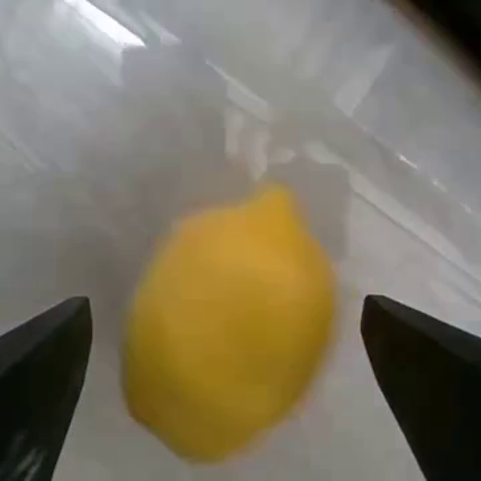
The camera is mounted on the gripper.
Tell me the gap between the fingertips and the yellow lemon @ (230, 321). My estimate: 0.003 meters.
